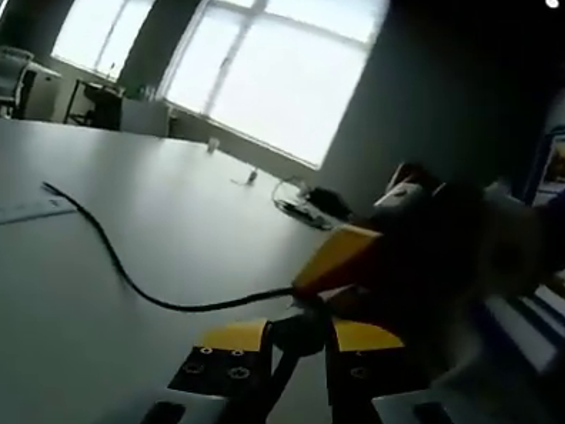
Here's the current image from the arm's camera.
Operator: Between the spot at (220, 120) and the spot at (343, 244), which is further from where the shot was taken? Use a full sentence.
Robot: Out of the spot at (343, 244) and the spot at (220, 120), the one further from the camera is the spot at (220, 120).
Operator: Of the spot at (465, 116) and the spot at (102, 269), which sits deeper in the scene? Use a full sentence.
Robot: Out of the spot at (465, 116) and the spot at (102, 269), the one further from the camera is the spot at (465, 116).
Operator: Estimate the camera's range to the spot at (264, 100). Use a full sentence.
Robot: The camera sees the spot at (264, 100) at a depth of 2.55 metres.
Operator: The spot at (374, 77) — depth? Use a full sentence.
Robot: Looking through the camera, the spot at (374, 77) is about 2.20 metres away.
